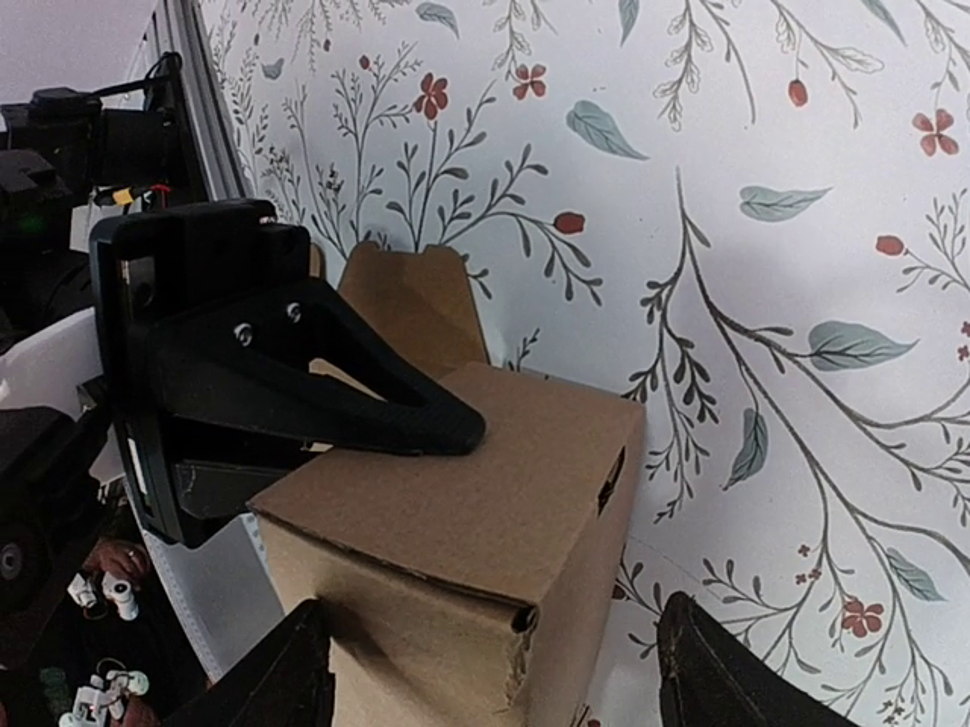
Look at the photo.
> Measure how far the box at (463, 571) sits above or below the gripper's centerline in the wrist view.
up by 22 mm
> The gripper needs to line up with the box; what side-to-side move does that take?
left by 5 mm
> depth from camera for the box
80 mm
